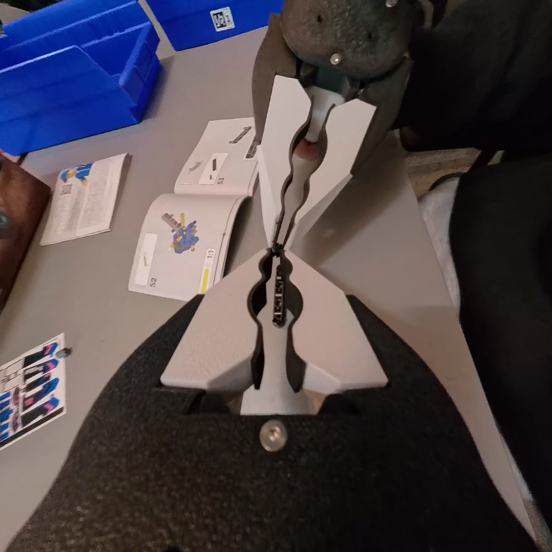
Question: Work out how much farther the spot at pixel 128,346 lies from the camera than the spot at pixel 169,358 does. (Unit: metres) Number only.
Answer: 0.144

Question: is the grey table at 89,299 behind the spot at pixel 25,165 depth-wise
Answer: no

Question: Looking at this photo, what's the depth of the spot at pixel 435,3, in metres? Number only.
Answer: 0.758

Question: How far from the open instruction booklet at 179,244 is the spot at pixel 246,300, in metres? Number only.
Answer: 0.169

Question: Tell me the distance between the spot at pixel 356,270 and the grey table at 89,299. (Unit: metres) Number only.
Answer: 0.273

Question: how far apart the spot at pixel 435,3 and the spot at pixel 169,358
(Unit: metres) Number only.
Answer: 1.273

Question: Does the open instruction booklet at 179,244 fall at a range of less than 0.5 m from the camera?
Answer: yes

